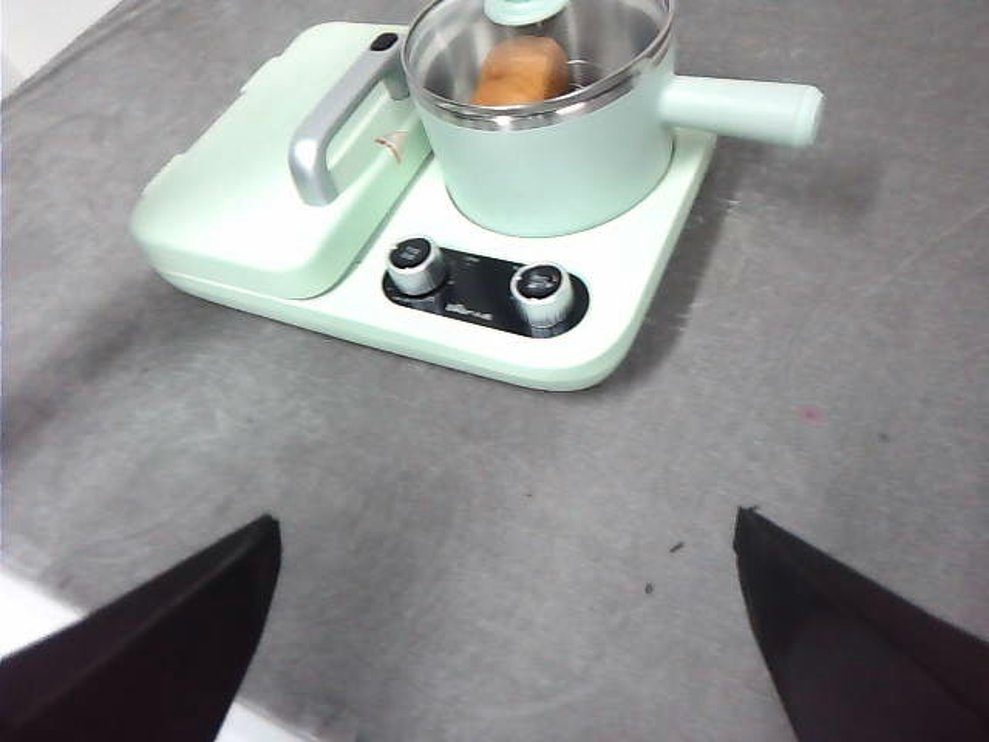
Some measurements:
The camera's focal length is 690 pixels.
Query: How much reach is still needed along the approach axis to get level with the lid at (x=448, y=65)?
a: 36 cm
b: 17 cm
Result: a
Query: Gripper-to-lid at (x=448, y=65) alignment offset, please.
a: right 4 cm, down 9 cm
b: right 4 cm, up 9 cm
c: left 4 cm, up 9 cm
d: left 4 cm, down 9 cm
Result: c
